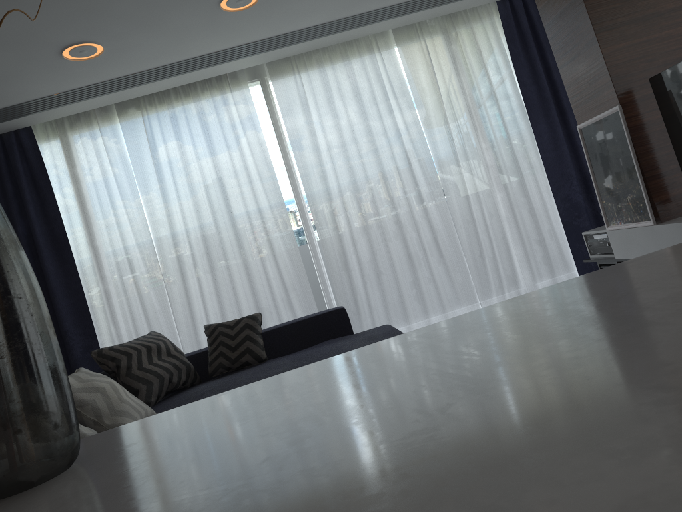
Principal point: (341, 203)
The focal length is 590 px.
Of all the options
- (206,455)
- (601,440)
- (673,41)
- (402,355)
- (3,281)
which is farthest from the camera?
(3,281)

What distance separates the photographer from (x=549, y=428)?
0.28m

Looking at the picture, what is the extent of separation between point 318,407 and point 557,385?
0.63ft

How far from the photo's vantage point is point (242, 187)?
191 inches

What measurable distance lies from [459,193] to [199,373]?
8.22ft

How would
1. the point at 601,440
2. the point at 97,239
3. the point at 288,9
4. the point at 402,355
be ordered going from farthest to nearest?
the point at 97,239 > the point at 288,9 > the point at 402,355 > the point at 601,440

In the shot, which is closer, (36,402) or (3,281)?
(36,402)

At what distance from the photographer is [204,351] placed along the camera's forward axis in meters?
4.07

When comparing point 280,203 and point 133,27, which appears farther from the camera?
point 280,203

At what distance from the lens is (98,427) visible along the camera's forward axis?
265 centimetres

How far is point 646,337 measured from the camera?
376 millimetres

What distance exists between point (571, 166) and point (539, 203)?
41 cm

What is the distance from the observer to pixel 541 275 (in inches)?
195

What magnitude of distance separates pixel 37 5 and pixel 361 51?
2.64 metres

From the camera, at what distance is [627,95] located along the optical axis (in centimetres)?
335

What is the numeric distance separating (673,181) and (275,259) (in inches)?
113

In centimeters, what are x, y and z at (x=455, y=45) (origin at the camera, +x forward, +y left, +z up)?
(510, -100, 137)

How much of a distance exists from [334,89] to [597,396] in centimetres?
481

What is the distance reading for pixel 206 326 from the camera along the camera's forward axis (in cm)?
411

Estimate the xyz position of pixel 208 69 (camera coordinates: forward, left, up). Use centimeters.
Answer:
(462, 104, 106)

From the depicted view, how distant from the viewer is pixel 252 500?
1.00ft

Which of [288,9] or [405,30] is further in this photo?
[405,30]

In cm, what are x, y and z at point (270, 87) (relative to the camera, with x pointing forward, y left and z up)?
(506, 61, 100)
